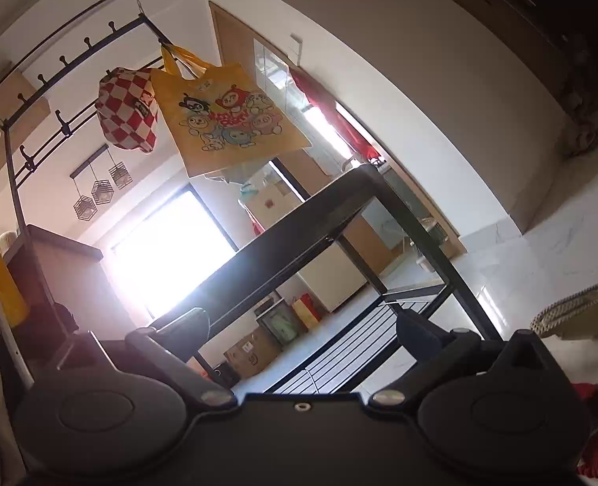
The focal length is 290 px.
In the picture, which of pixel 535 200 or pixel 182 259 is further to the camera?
pixel 182 259

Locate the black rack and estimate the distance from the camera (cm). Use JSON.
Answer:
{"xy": [334, 217], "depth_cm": 39.5}

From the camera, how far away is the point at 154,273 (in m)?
3.108

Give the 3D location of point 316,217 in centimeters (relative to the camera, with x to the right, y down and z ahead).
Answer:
(2.3, -3.4, 38.7)

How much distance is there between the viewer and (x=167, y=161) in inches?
114.41

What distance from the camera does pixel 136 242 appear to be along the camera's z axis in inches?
123.54

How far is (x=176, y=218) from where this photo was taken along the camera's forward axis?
3.203 metres

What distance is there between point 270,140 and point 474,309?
543 millimetres

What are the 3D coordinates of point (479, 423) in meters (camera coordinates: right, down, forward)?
(0.036, 0.036, 0.042)

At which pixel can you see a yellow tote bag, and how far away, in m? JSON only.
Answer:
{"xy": [227, 114], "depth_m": 0.650}

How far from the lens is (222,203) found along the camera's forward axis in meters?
3.180

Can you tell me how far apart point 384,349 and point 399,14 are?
1433mm

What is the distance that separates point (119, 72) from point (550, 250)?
1302 millimetres

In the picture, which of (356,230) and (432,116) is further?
(356,230)

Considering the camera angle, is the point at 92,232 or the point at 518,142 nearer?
the point at 518,142

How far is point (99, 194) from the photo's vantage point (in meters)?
2.327

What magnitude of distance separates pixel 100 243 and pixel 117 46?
7.856 ft

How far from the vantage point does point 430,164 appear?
1083 millimetres

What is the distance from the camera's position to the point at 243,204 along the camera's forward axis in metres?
2.819
